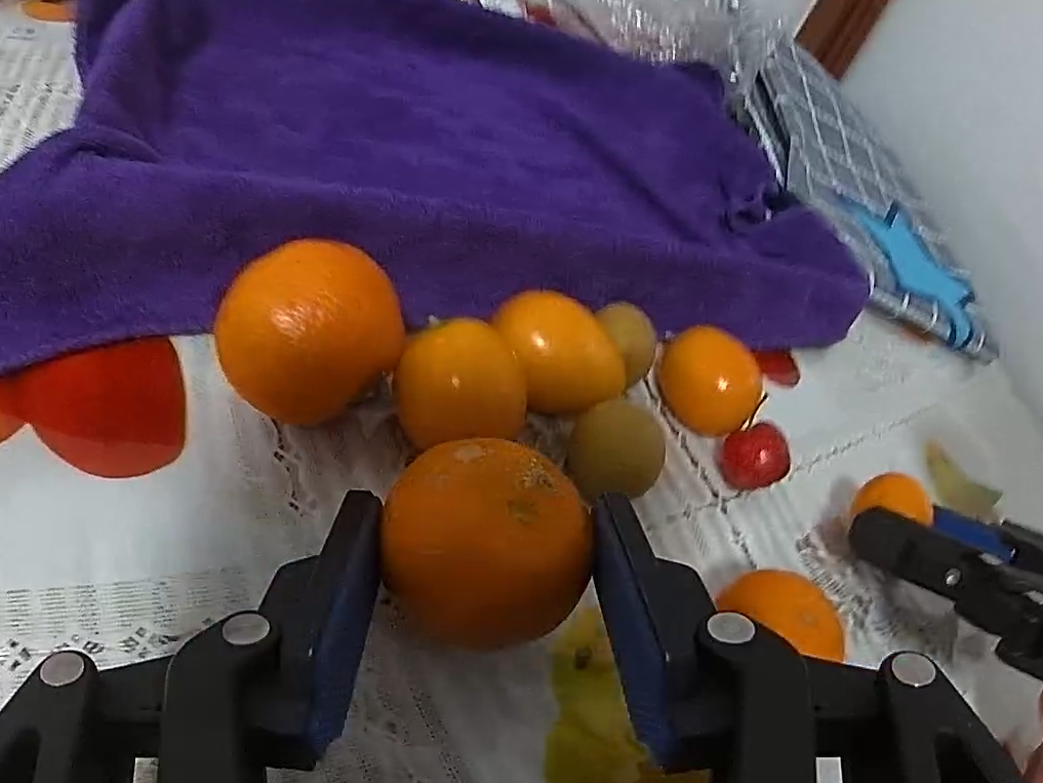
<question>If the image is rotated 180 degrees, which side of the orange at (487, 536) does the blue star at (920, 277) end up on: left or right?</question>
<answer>left</answer>
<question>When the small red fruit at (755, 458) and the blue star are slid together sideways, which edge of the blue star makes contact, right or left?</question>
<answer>left</answer>
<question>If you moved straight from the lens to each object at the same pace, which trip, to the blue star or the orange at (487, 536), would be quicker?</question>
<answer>the orange</answer>
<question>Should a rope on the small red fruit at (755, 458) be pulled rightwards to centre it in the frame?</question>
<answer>no</answer>
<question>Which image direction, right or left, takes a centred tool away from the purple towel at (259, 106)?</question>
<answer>right</answer>
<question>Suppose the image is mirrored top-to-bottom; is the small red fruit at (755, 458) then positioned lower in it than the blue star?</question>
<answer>no</answer>
